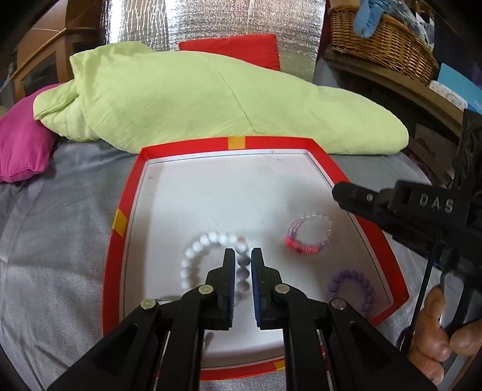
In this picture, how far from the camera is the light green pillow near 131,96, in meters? around 0.202 m
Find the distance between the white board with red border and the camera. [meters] around 0.222 m
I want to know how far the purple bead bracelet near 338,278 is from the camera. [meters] around 0.145 m
